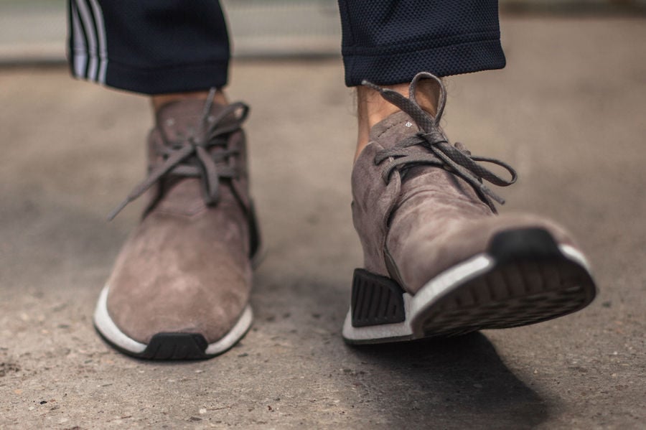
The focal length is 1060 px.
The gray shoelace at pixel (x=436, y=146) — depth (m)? 0.800 meters
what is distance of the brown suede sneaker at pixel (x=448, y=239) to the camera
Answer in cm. 69.3 centimeters
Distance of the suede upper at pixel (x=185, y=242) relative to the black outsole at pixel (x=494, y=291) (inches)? 12.6 inches
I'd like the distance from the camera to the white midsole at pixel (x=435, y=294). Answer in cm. 68.0 centimeters
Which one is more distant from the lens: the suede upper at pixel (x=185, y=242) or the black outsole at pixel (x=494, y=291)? the suede upper
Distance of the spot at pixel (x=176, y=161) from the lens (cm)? 92.4 centimeters
